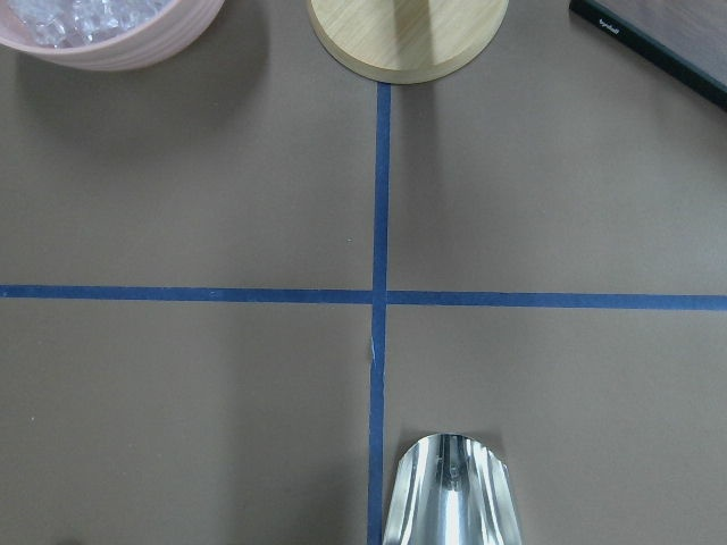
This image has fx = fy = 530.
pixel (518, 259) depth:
374 millimetres
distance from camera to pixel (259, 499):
377 millimetres
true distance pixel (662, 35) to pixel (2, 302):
526 millimetres
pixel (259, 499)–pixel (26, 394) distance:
195 millimetres
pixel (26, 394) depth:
398 millimetres
